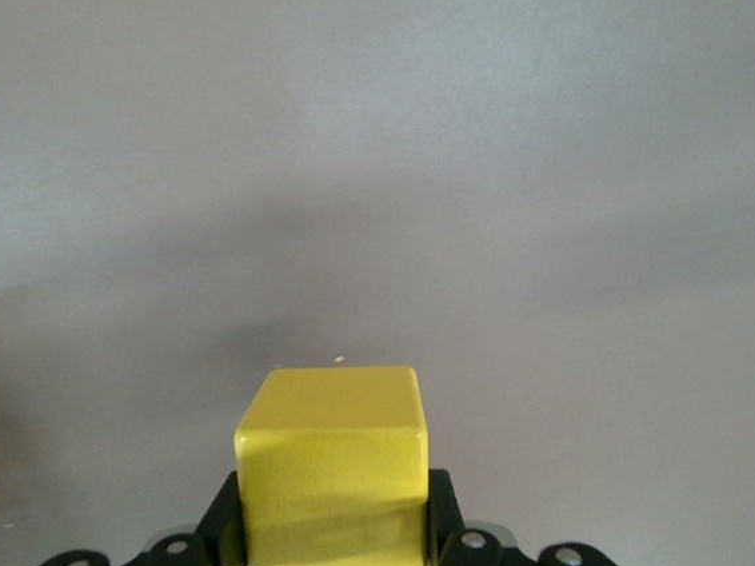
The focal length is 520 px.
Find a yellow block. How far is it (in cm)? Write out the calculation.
Pixel: (332, 441)
Endpoints: (239, 481), (427, 481)
Apparent size = 427 − 239 = 188 px
Real size ≈ 5.0 cm
Depth = focal length × real size ÷ apparent size = 520 × 5.0 ÷ 188 = 13.8 cm
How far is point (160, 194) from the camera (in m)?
0.34
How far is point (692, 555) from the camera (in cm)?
42.4
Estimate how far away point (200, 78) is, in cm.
31.8
